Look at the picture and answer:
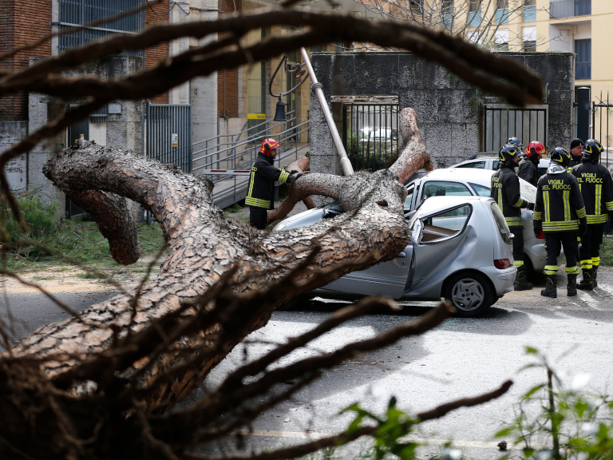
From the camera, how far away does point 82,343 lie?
2.75m

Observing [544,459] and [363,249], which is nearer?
[544,459]

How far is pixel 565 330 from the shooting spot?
731 centimetres

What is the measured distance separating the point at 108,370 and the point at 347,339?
5063mm

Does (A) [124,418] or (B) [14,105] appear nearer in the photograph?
(A) [124,418]

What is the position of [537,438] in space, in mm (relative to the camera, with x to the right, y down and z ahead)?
(1330, 1201, 3945)

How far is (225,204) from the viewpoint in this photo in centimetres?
1818

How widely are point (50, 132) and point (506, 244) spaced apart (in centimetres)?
700

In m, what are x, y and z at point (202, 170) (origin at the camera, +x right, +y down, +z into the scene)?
(-3.06, -1.75, 20.20)

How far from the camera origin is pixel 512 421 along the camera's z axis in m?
4.55

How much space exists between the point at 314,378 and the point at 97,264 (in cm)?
963

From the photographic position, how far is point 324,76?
1568 cm

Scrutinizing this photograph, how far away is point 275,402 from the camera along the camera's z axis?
198 cm

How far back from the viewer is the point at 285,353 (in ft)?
6.64

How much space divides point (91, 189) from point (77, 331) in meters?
4.89

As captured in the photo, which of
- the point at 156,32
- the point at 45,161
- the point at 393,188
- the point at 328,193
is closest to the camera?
the point at 156,32

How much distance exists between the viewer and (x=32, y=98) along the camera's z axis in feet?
50.6

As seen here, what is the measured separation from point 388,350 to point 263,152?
5.54 metres

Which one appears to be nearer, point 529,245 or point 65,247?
point 529,245

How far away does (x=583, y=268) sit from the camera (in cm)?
958

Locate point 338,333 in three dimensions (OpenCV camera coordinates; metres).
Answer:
(0.33, 1.08, 7.19)

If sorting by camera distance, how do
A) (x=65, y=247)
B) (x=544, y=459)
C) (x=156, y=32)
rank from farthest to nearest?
(x=65, y=247) → (x=544, y=459) → (x=156, y=32)

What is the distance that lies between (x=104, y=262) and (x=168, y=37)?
10.2 m
